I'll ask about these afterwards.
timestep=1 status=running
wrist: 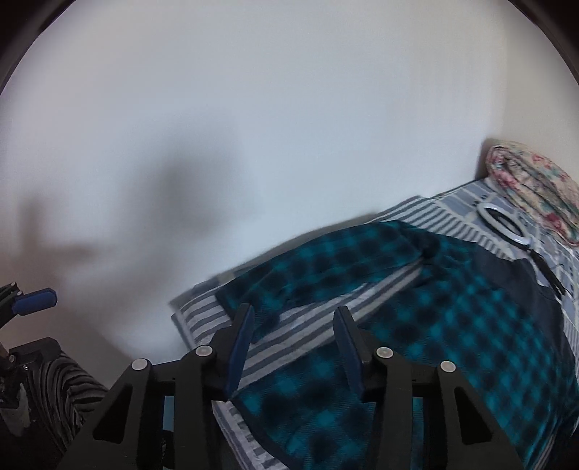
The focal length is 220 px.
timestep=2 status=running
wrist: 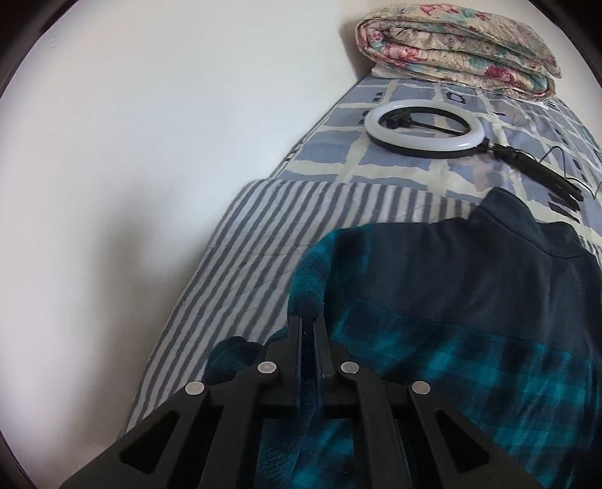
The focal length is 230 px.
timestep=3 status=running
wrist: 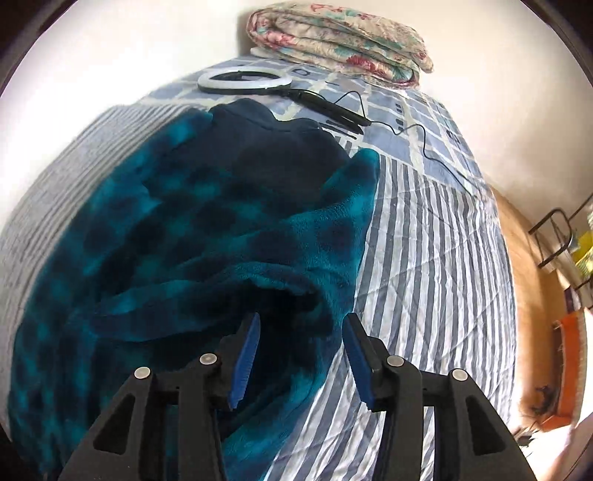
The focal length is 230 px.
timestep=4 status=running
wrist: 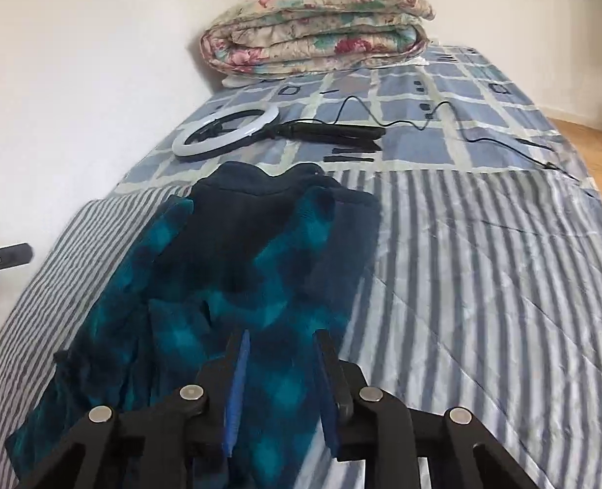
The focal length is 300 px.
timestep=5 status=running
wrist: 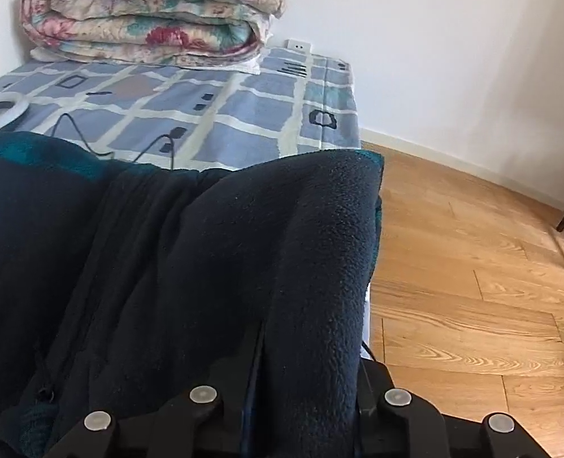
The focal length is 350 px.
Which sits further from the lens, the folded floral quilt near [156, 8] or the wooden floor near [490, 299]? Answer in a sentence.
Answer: Of the wooden floor near [490, 299] and the folded floral quilt near [156, 8], the one farther from the camera is the wooden floor.
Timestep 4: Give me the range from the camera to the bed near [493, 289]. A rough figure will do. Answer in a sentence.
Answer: Relative to the camera, the bed near [493, 289] sits at a depth of 25cm.
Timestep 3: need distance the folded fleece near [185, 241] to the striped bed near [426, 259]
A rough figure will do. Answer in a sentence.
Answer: The actual distance between the folded fleece near [185, 241] and the striped bed near [426, 259] is close to 29cm.
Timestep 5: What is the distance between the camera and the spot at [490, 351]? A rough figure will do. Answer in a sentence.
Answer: The scene depth at the spot at [490, 351] is 76cm.
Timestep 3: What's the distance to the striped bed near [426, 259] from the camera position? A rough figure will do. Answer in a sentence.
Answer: The camera is separated from the striped bed near [426, 259] by 27cm.
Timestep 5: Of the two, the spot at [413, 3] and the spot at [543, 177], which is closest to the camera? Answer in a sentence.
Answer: Of the spot at [543, 177] and the spot at [413, 3], the one nearer the lens is the spot at [413, 3].
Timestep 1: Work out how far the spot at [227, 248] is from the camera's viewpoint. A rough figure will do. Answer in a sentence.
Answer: The scene depth at the spot at [227, 248] is 49cm.
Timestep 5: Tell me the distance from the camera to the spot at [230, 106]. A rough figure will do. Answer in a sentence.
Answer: The z-distance from the camera to the spot at [230, 106] is 66cm.
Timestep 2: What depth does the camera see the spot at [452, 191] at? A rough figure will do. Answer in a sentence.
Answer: The image puts the spot at [452, 191] at a depth of 27cm.
